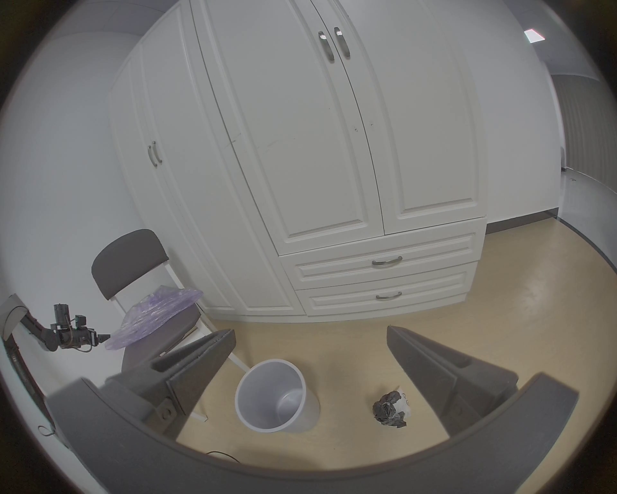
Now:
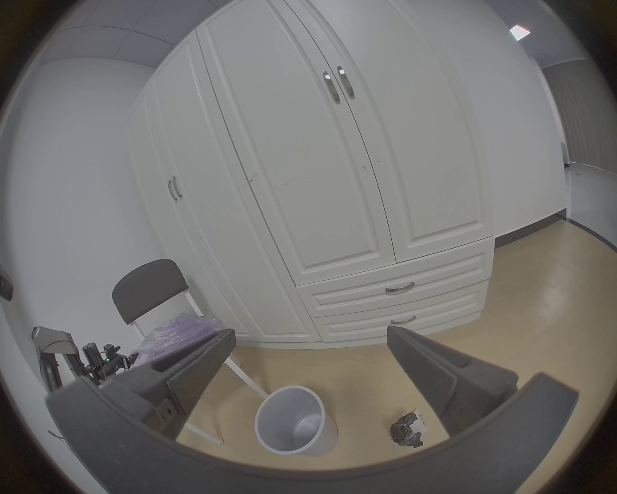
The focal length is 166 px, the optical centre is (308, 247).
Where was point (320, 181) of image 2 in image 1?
[308, 142]
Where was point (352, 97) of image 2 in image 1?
[347, 58]
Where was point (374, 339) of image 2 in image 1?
[359, 314]
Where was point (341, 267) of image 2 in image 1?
[327, 236]
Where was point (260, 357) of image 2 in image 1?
[243, 331]
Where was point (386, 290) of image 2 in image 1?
[372, 263]
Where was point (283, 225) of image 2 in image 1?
[267, 189]
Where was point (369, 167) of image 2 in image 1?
[361, 130]
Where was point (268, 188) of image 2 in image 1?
[252, 149]
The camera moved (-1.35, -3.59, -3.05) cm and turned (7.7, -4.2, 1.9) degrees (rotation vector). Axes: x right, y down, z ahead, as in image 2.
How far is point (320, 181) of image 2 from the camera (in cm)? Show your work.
Match in image 1: (308, 142)
Lens distortion: too large to triangulate
Depth ≈ 49.4 cm
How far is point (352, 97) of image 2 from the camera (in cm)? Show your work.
Match in image 1: (347, 58)
Lens distortion: too large to triangulate
Depth ≈ 37.0 cm
